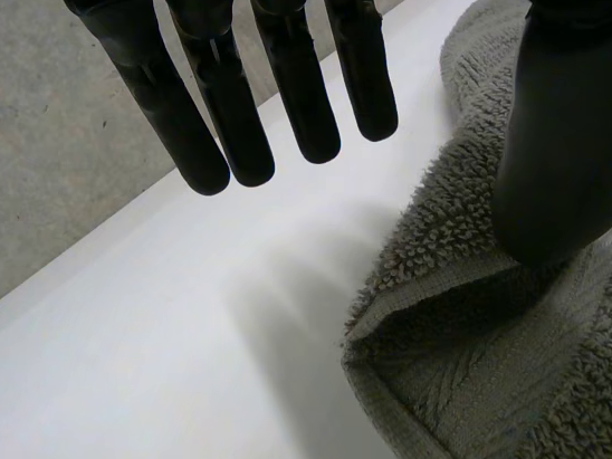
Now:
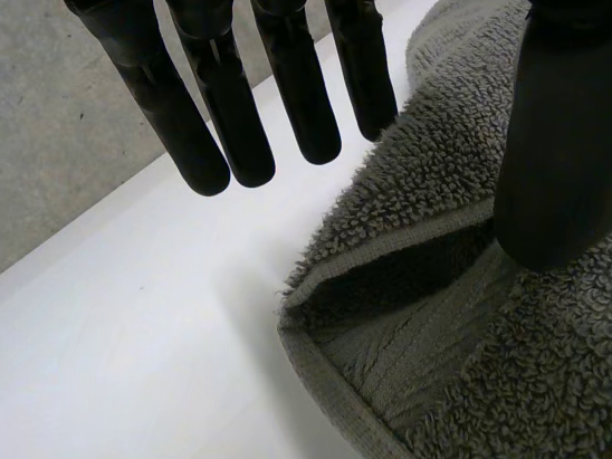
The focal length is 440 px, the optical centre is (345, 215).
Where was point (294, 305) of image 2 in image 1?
[359, 338]
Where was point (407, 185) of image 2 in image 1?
[476, 212]
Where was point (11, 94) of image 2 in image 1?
[36, 103]
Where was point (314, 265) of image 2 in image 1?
[377, 294]
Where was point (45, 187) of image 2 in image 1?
[68, 194]
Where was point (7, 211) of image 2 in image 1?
[31, 219]
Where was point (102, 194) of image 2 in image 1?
[123, 202]
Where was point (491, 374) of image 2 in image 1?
[583, 418]
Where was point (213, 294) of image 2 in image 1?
[247, 311]
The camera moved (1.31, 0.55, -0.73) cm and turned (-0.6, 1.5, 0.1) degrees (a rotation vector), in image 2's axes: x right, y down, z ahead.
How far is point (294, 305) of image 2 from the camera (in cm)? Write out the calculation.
Match in image 1: (359, 338)
Lens distortion: small
With the camera's turn undone = (359, 338) rotated by (0.6, -1.5, -0.1) degrees = (348, 333)
Shift in x = 348 - 294 = 54 px
Pixels from centre = 348 - 345 = 3 px
Depth = (focal length * move right - pixels from centre * move ahead) / shift = (440 * 1.31 - 3 * (-0.73)) / 54 = (576.4 - (-2.19)) / 54 = 578.59 / 54 = 10.7 cm
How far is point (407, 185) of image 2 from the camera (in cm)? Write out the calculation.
Match in image 1: (476, 212)
Lens distortion: small
With the camera's turn undone = (476, 212) rotated by (0.6, -1.5, -0.1) degrees = (464, 207)
Shift in x = 464 - 407 = 57 px
Pixels from centre = 464 - 345 = 119 px
Depth = (focal length * move right - pixels from centre * move ahead) / shift = (440 * 1.31 - 119 * (-0.73)) / 57 = (576.4 - (-86.87)) / 57 = 663.27 / 57 = 11.6 cm
